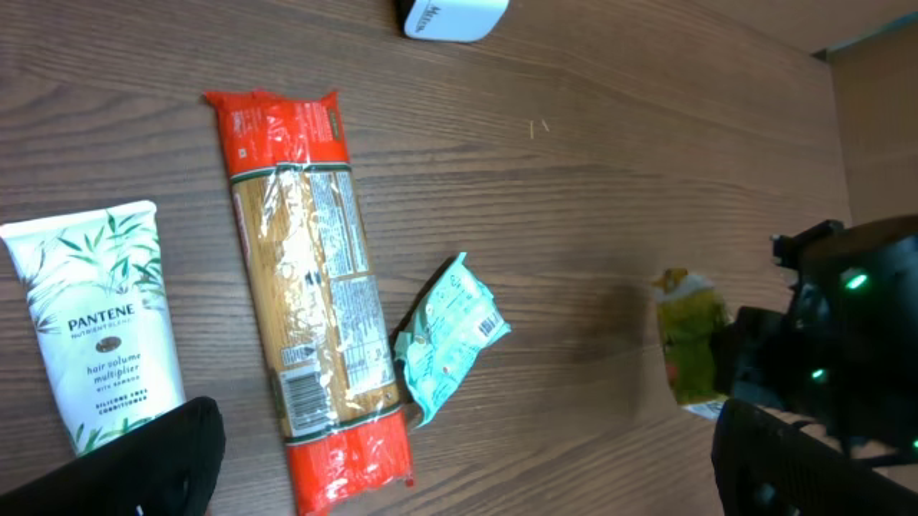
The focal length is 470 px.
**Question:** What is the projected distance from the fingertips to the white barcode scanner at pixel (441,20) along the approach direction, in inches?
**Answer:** 14.9 in along the approach axis.

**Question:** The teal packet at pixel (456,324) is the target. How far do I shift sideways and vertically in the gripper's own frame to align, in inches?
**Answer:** The in-plane displacement from the gripper axis to the teal packet at pixel (456,324) amounts to 0.1 in to the left and 5.5 in down.

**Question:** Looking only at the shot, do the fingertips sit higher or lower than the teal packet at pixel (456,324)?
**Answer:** In the shot, the fingertips appear lower than the teal packet at pixel (456,324).

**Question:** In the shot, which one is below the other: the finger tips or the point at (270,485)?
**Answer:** The point at (270,485) appears below the finger tips in the shot.

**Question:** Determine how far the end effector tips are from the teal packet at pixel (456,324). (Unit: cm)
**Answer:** Roughly 28.1 cm.

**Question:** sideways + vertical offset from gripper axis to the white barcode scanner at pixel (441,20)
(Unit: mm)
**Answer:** It's 17 mm to the left and 81 mm up.

